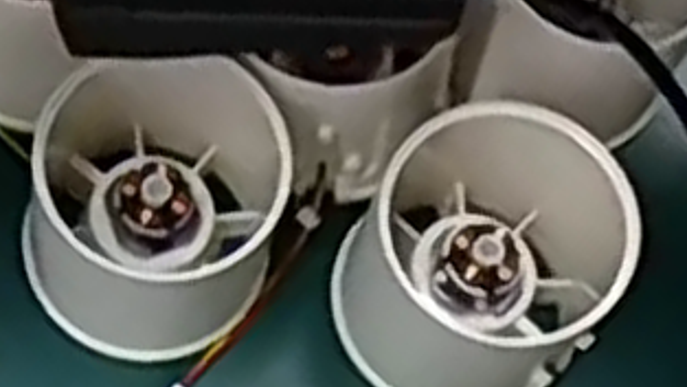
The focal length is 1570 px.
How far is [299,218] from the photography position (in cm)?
36.1

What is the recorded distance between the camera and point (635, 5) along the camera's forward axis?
390 millimetres

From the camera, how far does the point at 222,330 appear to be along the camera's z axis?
13.91 inches

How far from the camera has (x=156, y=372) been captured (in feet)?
1.132

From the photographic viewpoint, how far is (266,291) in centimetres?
35.9

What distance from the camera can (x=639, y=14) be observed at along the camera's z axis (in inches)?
15.38

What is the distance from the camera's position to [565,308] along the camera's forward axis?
362 millimetres
